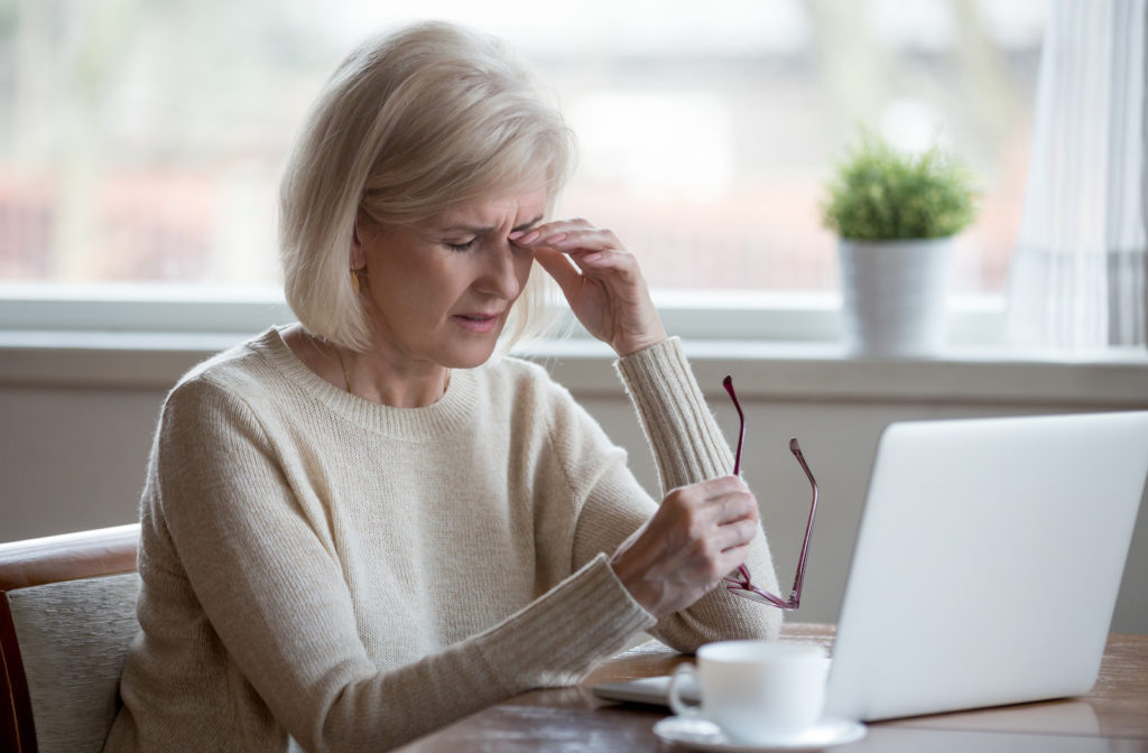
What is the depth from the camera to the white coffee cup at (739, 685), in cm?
201.5
